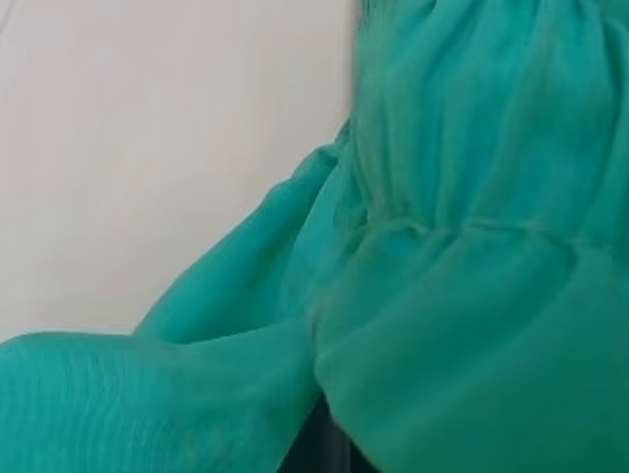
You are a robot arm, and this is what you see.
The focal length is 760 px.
Operator: The spot at 108,285 is how far from the spot at 291,472? [cm] Roughly is fine. Answer in a sentence.
Robot: The segment joining the spot at 291,472 and the spot at 108,285 has a length of 17 cm.
Operator: What distance is the spot at 616,222 from the camera at? [cm] Roughly is fine. Answer in a sentence.
Robot: The camera is separated from the spot at 616,222 by 7 cm.
Operator: farther from camera: the spot at 564,210 than the spot at 108,285? Reply YES or NO.
Robot: NO.
Operator: Estimate the camera's range to the spot at 208,112. [cm] Roughly is fine. Answer in a sentence.
Robot: The estimated depth of the spot at 208,112 from the camera is 26 cm.
